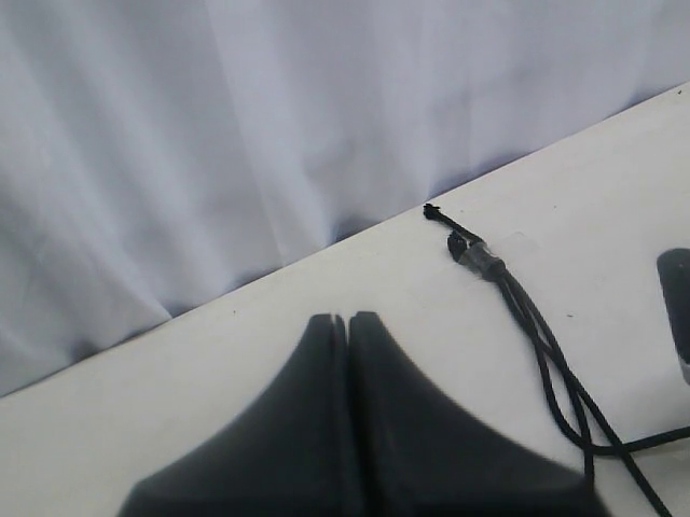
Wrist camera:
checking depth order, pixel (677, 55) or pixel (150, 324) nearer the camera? Pixel (150, 324)
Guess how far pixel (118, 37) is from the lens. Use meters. ~0.39 meters
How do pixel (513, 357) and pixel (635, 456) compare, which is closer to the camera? Pixel (635, 456)
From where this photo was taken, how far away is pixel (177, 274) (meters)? ~0.54 meters
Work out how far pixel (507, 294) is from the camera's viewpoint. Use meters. ~0.51 meters
